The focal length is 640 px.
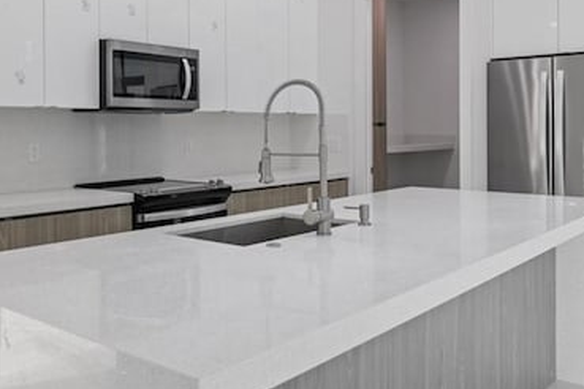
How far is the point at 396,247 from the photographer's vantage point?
6.14 feet

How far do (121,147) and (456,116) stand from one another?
4.40 meters

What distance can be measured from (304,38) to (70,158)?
7.86 feet

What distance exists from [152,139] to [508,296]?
2.61m

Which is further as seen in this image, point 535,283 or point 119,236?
point 535,283

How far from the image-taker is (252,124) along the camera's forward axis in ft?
17.7

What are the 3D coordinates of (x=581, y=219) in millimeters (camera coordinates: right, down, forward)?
(1046, 83, 2445)

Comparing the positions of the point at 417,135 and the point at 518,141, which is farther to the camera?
the point at 417,135

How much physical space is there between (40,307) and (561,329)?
2773 millimetres

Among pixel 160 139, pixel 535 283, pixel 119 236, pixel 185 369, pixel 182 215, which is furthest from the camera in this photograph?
pixel 160 139

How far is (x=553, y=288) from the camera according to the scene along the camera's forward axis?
3.26 metres

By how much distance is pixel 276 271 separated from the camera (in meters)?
1.57

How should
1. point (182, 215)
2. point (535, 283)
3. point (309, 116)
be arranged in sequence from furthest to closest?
point (309, 116)
point (182, 215)
point (535, 283)

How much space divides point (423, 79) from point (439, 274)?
6.38 meters

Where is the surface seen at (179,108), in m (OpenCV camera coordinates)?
(-0.73, -0.56, 4.08)

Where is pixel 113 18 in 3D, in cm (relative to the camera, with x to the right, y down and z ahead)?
(-108, -106, 374)

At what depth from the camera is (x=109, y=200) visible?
3443 millimetres

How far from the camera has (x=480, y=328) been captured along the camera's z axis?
2.57 metres

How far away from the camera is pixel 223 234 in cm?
229

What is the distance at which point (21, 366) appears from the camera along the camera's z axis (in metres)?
1.17

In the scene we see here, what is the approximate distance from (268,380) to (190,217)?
2.85 m

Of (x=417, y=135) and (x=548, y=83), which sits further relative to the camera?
(x=417, y=135)

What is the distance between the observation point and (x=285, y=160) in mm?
5884
